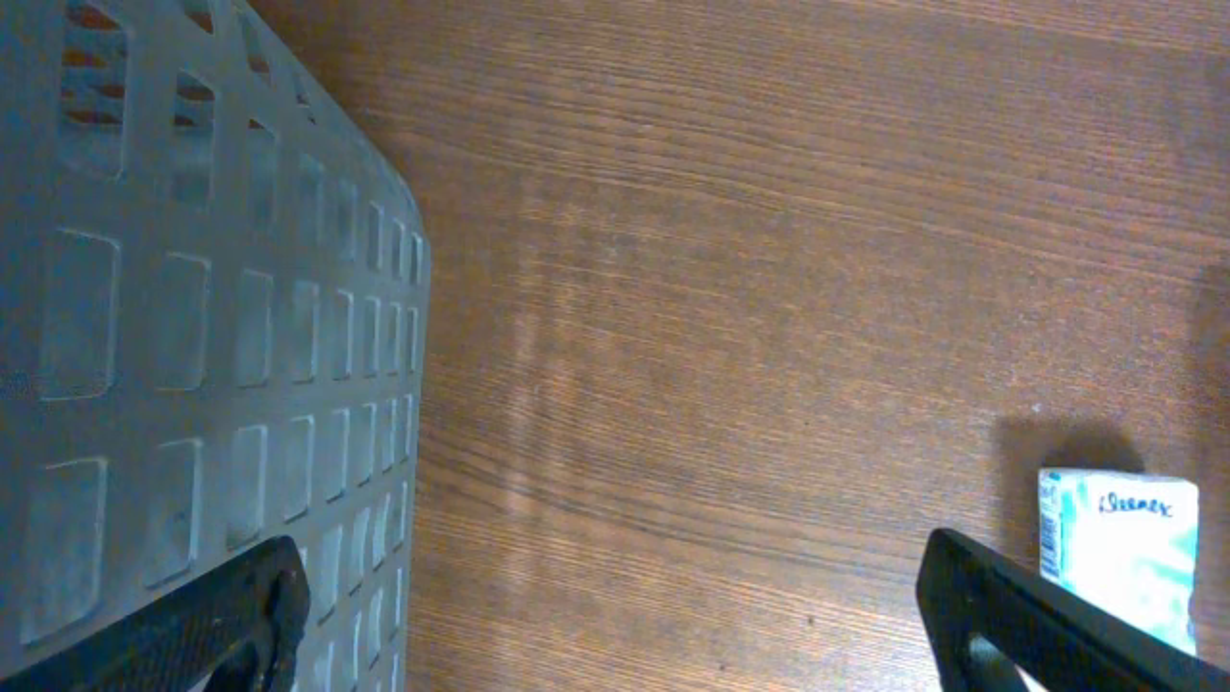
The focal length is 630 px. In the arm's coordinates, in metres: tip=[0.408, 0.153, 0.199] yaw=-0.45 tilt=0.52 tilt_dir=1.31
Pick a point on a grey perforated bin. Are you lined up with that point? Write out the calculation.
Grey perforated bin: at (216, 256)
Spot straight below the gripper: (661, 439)
Offset right in the picture: about -0.088 m
Offset up in the picture: about 0.053 m
Picture right, in the arm's axes = (cos(yaw), sin(yaw)) = (cos(-0.45), sin(-0.45)) = (0.900, -0.435)
Picture up, in the arm's axes = (-sin(yaw), cos(yaw)) = (0.435, 0.900)
Move = offset right * picture right + offset up * picture up = -0.088 * (0.900, -0.435) + 0.053 * (0.435, 0.900) = (-0.056, 0.086) m
New position = tip + move = (0.408, 0.153) + (-0.056, 0.086) = (0.352, 0.239) m
Length of the move = sqrt((-0.056)^2 + 0.086^2) = 0.103 m
Lined up (within 0.02 m)? 0.103 >= 0.02, so no
